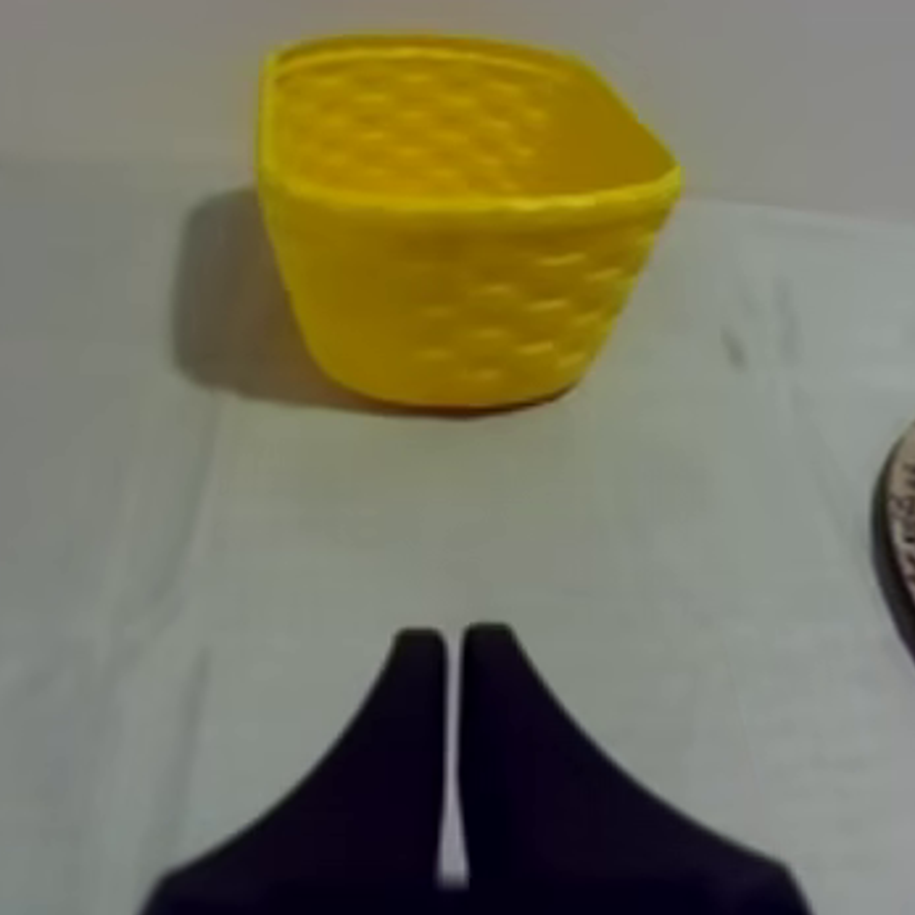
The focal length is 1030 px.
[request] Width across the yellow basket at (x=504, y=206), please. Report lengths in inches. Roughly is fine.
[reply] roughly 7 inches
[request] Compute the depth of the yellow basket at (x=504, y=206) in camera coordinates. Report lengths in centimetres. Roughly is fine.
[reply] roughly 39 centimetres
